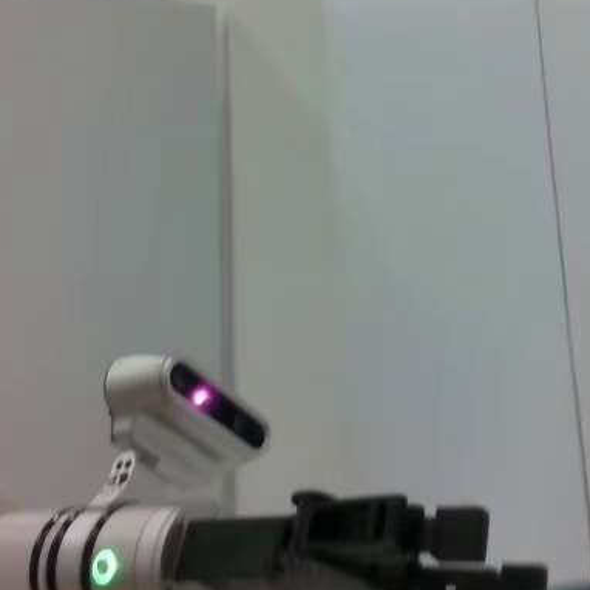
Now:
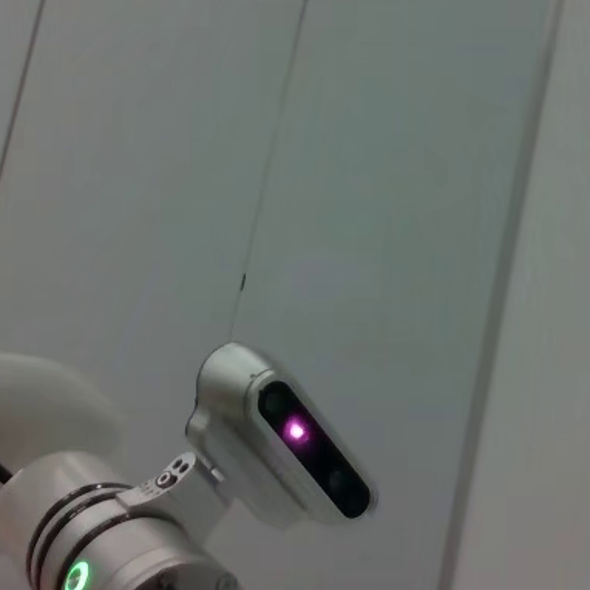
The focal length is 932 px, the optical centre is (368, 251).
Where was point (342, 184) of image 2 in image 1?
[57, 256]
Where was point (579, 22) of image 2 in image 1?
[249, 77]
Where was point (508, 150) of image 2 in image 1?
[209, 197]
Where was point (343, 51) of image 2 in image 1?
[32, 131]
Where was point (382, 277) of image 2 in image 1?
[115, 334]
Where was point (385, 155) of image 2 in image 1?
[94, 221]
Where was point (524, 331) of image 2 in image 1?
[259, 350]
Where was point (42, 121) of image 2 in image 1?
out of view
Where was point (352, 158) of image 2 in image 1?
[62, 229]
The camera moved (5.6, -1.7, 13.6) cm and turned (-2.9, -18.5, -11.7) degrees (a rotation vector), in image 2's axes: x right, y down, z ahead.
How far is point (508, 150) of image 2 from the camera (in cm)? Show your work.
In image 1: (209, 197)
Lens distortion: small
Corrected for the turn = (209, 197) rotated by (2.9, 18.5, 11.7) degrees = (530, 149)
Parallax in x = 530 - 508 = 22 px
Pixels from centre = 530 - 368 = 162 px
Depth = (focal length * move right - pixels from centre * move ahead) / parallax = (932 * 5.6 - 162 * 13.6) / 22 = (5219.2 - 2203.2) / 22 = 3016 / 22 = 137.1 cm
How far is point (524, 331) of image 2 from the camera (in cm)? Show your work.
In image 1: (259, 350)
Lens distortion: small
Corrected for the turn = (259, 350) rotated by (2.9, 18.5, 11.7) degrees = (548, 310)
Parallax in x = 548 - 524 = 24 px
Pixels from centre = 548 - 368 = 180 px
Depth = (focal length * move right - pixels from centre * move ahead) / parallax = (932 * 5.6 - 180 * 13.6) / 24 = (5219.2 - 2448) / 24 = 2771.2 / 24 = 115.5 cm
